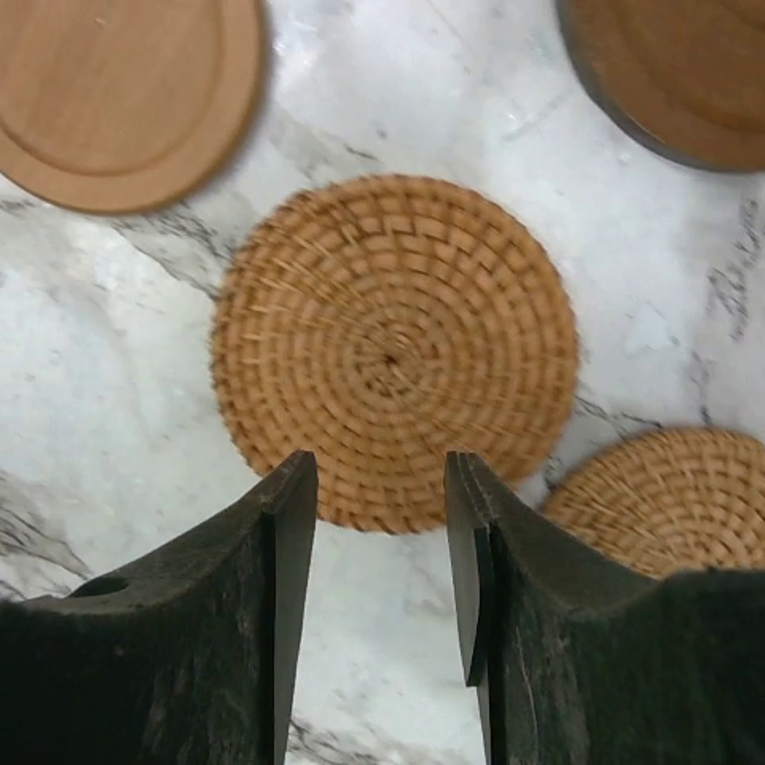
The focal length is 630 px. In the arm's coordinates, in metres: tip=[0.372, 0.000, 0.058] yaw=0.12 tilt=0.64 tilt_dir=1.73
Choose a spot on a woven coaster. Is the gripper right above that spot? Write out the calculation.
Woven coaster: at (394, 317)
Where the gripper would land: (388, 415)
Offset right in the picture ≈ 0.002 m
Offset up in the picture ≈ 0.029 m
Picture right, in the arm's axes = (cos(yaw), sin(yaw)) = (cos(0.12), sin(0.12)) = (0.993, 0.120)
Picture up, in the arm's axes = (-sin(yaw), cos(yaw)) = (-0.120, 0.993)
Move = offset right * picture right + offset up * picture up = 0.002 * (0.993, 0.120) + 0.029 * (-0.120, 0.993) = (-0.001, 0.029) m
Goal = tip + move = (0.372, 0.000) + (-0.001, 0.029) = (0.371, 0.029) m
Distance to move = sqrt((-0.001)^2 + 0.029^2) = 0.029 m
Lined up (within 0.02 m)? 0.029 >= 0.02, so no
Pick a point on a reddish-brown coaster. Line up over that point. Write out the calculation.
Reddish-brown coaster: at (107, 104)
Where the gripper would land: (388, 415)
Offset right in the picture ≈ -0.074 m
Offset up in the picture ≈ 0.087 m
Picture right, in the arm's axes = (cos(yaw), sin(yaw)) = (cos(0.12), sin(0.12)) = (0.993, 0.120)
Picture up, in the arm's axes = (-sin(yaw), cos(yaw)) = (-0.120, 0.993)
Move = offset right * picture right + offset up * picture up = -0.074 * (0.993, 0.120) + 0.087 * (-0.120, 0.993) = (-0.084, 0.078) m
Goal = tip + move = (0.372, 0.000) + (-0.084, 0.078) = (0.288, 0.078) m
Distance to move = sqrt((-0.084)^2 + 0.078^2) = 0.115 m
Already lined up (within 0.02 m)? 0.115 >= 0.02, so no
